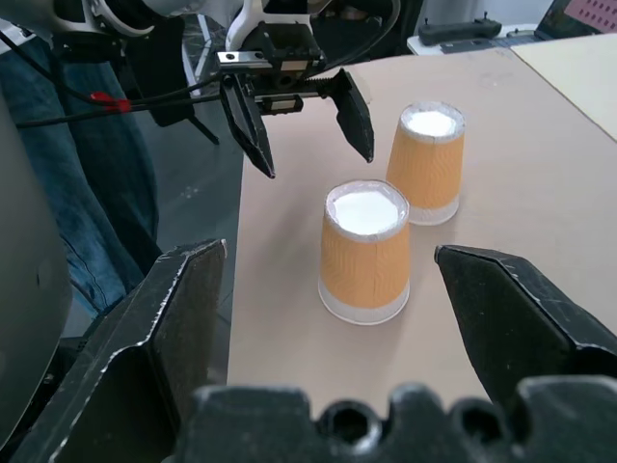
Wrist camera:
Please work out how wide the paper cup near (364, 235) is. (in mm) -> roughly 58 mm
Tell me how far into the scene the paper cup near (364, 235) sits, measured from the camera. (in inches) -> 8.8 in or so.
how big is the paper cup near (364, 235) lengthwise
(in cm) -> 10.4 cm.
